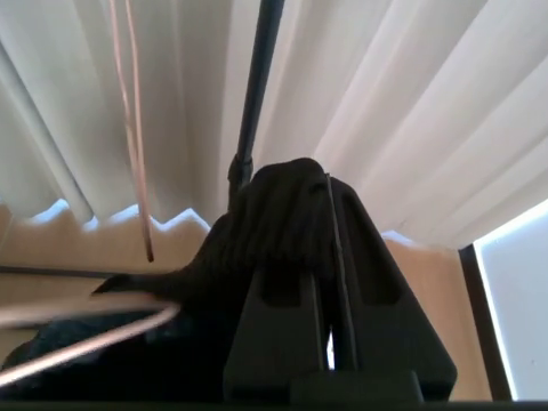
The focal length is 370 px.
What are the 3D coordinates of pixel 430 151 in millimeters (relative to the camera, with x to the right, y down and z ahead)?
(415, -143, 953)

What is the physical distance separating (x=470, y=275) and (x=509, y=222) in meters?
0.334

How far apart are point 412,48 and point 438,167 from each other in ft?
1.403

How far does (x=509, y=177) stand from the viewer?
1031 mm

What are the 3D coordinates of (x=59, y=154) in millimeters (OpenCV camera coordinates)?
(-568, -135, 996)

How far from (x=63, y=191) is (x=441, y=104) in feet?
3.398

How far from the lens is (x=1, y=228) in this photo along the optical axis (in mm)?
1175

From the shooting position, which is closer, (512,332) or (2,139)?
(2,139)

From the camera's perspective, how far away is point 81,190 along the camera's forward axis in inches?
43.35

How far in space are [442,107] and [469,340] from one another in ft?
3.332

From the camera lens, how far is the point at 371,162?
1013 mm

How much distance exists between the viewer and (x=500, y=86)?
0.745 meters

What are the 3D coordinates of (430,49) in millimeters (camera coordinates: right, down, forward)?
(296, -294, 678)

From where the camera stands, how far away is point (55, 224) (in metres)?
1.220

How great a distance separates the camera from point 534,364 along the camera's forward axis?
3.768 feet

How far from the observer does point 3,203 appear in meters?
1.208

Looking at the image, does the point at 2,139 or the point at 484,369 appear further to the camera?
the point at 484,369

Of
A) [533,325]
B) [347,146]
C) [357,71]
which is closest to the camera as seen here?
[357,71]

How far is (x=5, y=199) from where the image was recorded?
1.122 meters

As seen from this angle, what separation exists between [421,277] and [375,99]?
0.929m

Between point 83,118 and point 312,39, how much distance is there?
56.6cm

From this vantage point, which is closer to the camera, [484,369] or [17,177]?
[17,177]

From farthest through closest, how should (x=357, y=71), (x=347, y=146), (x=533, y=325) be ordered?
(x=533, y=325)
(x=347, y=146)
(x=357, y=71)
